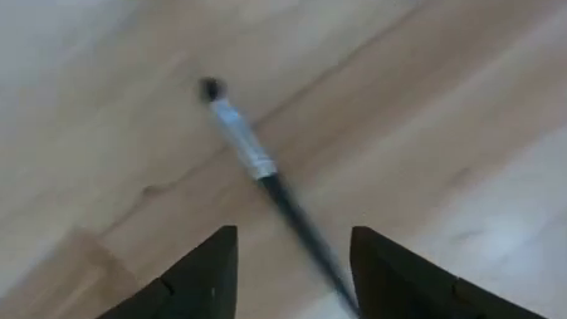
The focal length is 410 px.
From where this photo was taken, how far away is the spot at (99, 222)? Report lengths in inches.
5.0 in
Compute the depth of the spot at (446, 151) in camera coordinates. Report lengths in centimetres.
16.0 cm
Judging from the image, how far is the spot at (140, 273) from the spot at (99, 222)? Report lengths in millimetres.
23 mm
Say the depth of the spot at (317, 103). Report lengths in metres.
0.138 m
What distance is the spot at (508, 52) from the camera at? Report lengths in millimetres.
155 mm
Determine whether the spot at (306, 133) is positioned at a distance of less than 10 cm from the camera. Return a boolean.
false
